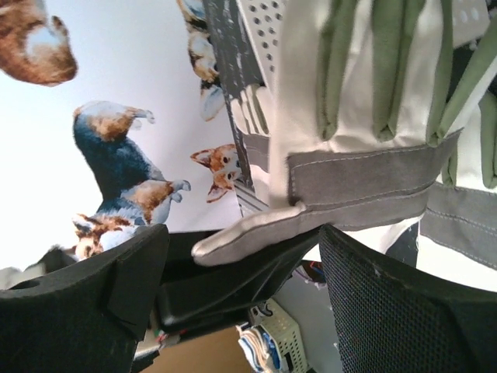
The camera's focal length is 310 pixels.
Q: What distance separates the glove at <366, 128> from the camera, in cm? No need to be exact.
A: 16
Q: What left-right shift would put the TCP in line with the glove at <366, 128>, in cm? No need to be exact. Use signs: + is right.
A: +6
